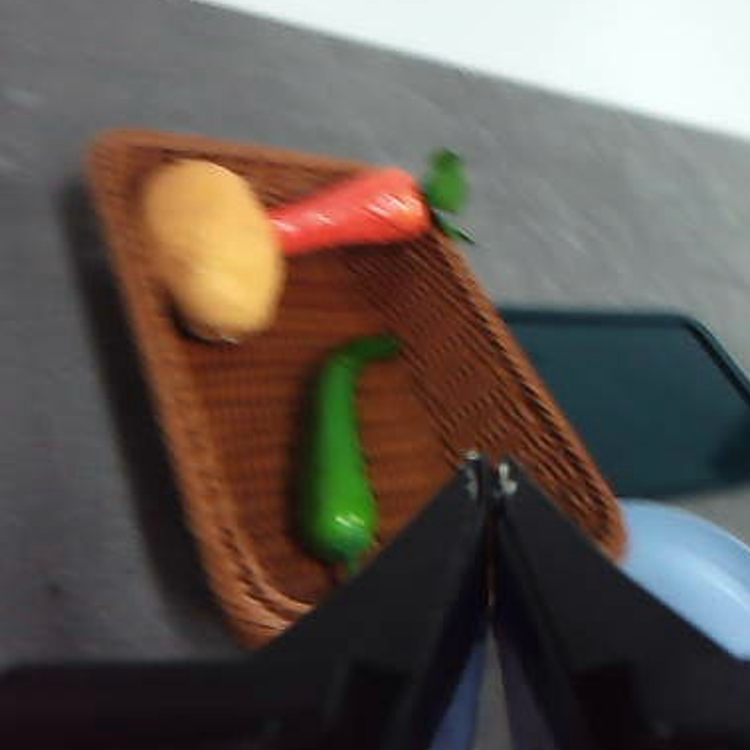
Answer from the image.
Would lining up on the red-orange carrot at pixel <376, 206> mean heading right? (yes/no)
no
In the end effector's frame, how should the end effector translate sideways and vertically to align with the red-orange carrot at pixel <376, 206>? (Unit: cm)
left: 6.3 / down: 5.1
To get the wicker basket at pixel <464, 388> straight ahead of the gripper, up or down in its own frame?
down
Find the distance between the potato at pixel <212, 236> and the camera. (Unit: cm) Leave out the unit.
40.6
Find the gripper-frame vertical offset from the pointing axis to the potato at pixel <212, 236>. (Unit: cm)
down: 4.1
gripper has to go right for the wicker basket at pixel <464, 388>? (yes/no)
no
